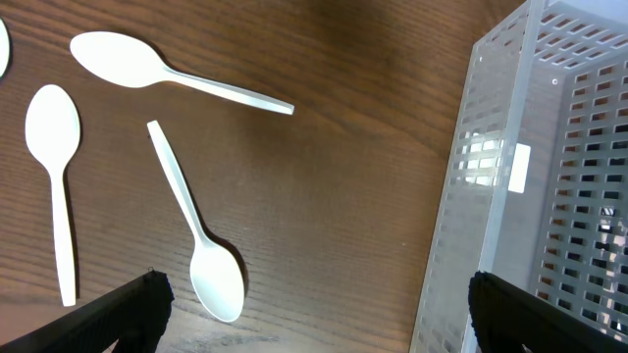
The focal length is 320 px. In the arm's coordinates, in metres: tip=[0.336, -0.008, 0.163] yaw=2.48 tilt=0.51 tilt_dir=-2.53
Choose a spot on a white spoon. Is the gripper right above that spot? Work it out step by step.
White spoon: at (53, 124)
Spot straight below the gripper: (280, 223)
Offset right in the image ≈ -0.176 m
Offset up in the image ≈ 0.077 m
Image right, in the arm's axes = (cos(yaw), sin(yaw)) = (cos(2.48), sin(2.48)) = (-0.789, 0.614)
Image up, in the arm's axes = (-sin(yaw), cos(yaw)) = (-0.614, -0.789)
Move = offset right * image right + offset up * image up = -0.176 * (-0.789, 0.614) + 0.077 * (-0.614, -0.789) = (0.092, -0.169) m
Goal = tip + move = (0.336, -0.008) + (0.092, -0.169) = (0.428, -0.177) m
Length of the move = sqrt(0.092^2 + (-0.169)^2) = 0.192 m
Lined up (within 0.02 m)? 0.192 >= 0.02, so no
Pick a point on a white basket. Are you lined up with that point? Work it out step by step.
White basket: at (533, 226)
Spot straight below the gripper: (280, 223)
Offset right in the image ≈ 0.238 m
Offset up in the image ≈ -0.003 m
Image right, in the arm's axes = (cos(yaw), sin(yaw)) = (cos(2.48), sin(2.48)) = (-0.789, 0.614)
Image up, in the arm's axes = (-sin(yaw), cos(yaw)) = (-0.614, -0.789)
Move = offset right * image right + offset up * image up = 0.238 * (-0.789, 0.614) + (-0.003) * (-0.614, -0.789) = (-0.186, 0.148) m
Goal = tip + move = (0.336, -0.008) + (-0.186, 0.148) = (0.150, 0.140) m
Length of the move = sqrt((-0.186)^2 + 0.148^2) = 0.238 m
Lined up (within 0.02 m)? 0.238 >= 0.02, so no
